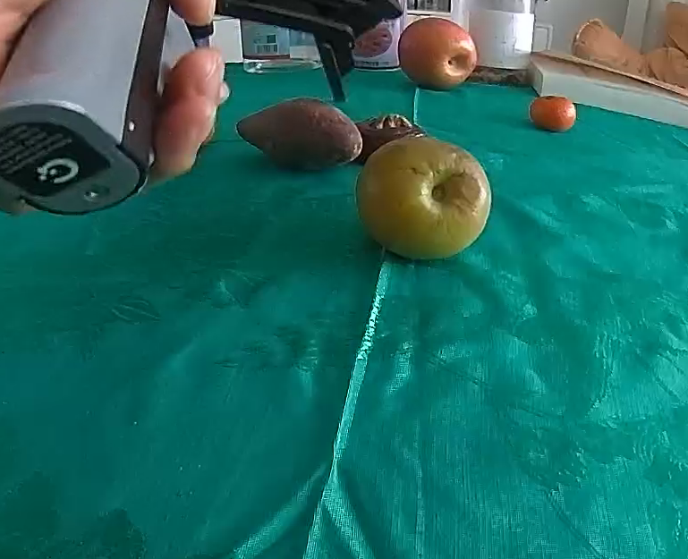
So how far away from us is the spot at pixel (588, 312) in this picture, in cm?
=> 18.7 centimeters
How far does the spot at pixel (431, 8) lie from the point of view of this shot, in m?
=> 2.630 meters
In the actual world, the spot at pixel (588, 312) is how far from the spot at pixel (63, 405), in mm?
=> 180 millimeters
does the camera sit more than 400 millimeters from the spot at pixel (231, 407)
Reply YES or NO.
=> NO
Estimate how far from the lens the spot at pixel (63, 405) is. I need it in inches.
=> 5.9 inches
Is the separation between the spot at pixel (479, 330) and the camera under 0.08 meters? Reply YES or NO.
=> NO
